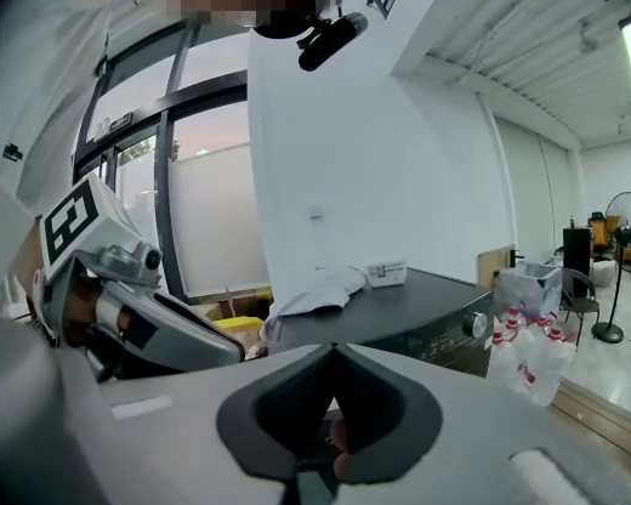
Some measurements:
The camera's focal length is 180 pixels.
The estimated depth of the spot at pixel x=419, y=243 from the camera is 120 cm.
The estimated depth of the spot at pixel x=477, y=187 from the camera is 120 cm.
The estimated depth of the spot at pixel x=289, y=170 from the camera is 113 cm.
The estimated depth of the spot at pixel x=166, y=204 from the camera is 136 cm.
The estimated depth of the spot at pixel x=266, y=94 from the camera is 109 cm.
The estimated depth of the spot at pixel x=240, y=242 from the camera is 145 cm.
